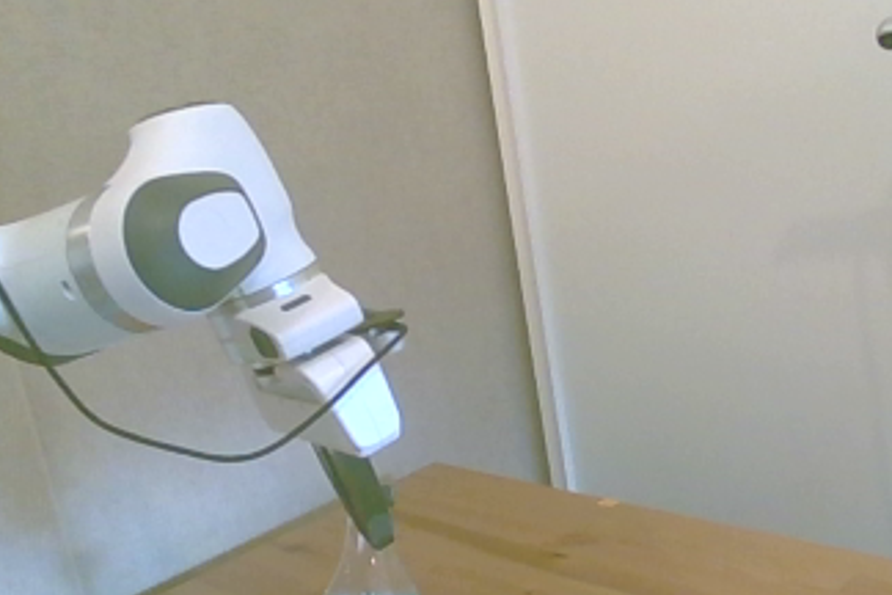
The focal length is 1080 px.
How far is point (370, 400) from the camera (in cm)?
72.5
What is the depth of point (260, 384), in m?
0.851
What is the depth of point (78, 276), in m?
0.650
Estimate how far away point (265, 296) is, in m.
0.740
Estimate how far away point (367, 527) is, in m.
0.821
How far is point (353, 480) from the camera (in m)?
0.806
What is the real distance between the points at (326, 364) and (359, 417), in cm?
4.1
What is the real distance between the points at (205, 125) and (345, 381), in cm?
19.2
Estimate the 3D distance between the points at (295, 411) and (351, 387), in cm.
9.9
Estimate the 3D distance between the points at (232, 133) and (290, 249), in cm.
8.6
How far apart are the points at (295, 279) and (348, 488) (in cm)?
16.5
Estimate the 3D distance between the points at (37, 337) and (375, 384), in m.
0.213
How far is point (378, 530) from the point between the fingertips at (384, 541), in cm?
1.7
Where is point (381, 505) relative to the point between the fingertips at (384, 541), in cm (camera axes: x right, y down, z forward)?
0.1, -3.0, -1.6
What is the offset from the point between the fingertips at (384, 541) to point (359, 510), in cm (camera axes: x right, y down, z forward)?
-1.3, -2.8, -2.7
